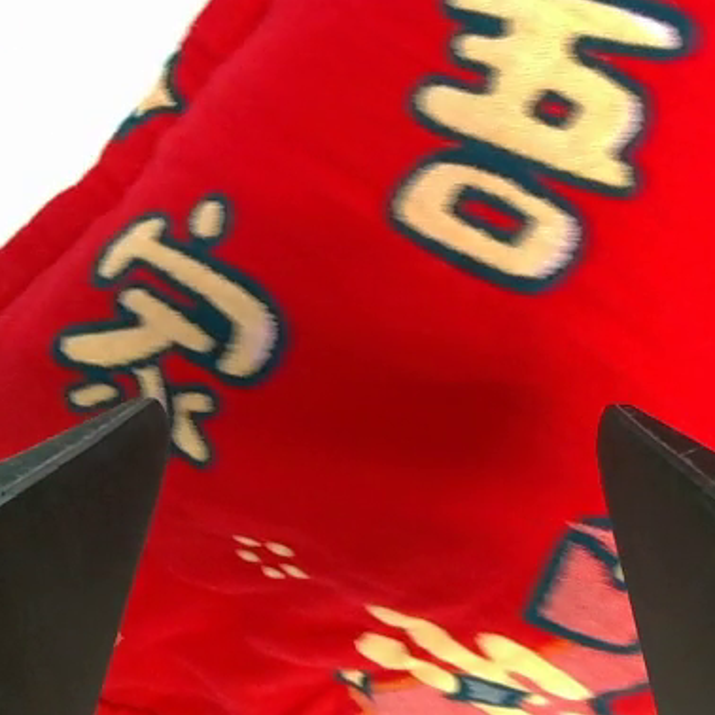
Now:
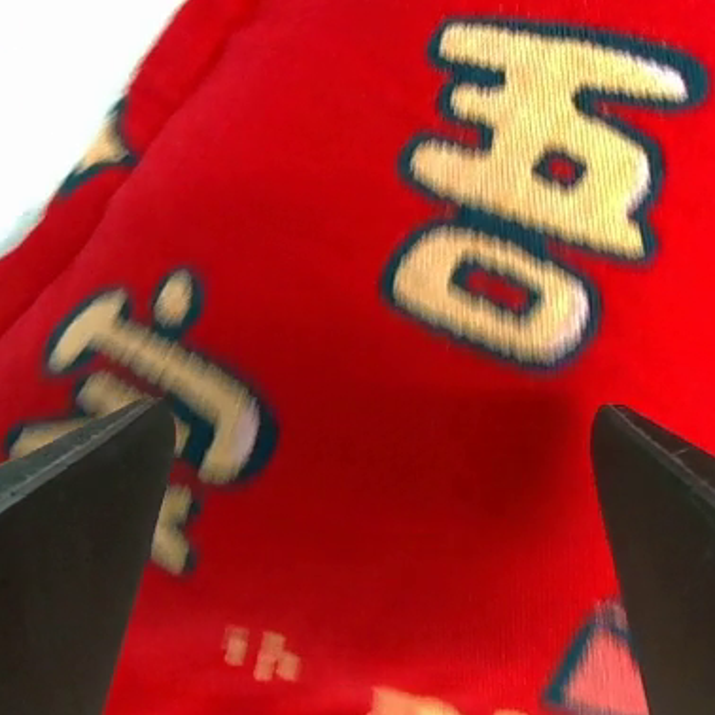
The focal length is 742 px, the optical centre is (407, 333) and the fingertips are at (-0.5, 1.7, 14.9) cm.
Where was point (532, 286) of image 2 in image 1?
[524, 212]
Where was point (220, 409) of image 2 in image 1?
[241, 316]
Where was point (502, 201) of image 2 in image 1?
[501, 136]
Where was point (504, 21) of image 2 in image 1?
out of view
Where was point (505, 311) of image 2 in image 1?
[499, 233]
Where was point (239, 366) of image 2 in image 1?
[260, 279]
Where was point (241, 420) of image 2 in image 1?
[259, 327]
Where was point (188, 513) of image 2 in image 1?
[207, 411]
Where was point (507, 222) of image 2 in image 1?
[505, 155]
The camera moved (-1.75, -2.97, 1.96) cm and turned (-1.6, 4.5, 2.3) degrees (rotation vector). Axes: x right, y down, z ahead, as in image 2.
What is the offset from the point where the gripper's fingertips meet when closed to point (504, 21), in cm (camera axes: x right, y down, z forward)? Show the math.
Same point in image 1: out of view, so can't triangulate
Depth ≈ 18.4 cm
Right of the camera = (x - centre x) * depth / focal length = (504 - 407) * 18.4 / 742 = 2.4 cm
Down from the camera = (y - centre y) * depth / focal length = (21 - 333) * 18.4 / 742 = -7.7 cm
Offset = (right, down, depth) - fingertips = (2.4, -7.7, 18.4) - (-0.5, 1.7, 14.9) = (2.9, -9.4, 3.5) cm
Between the fingers? no
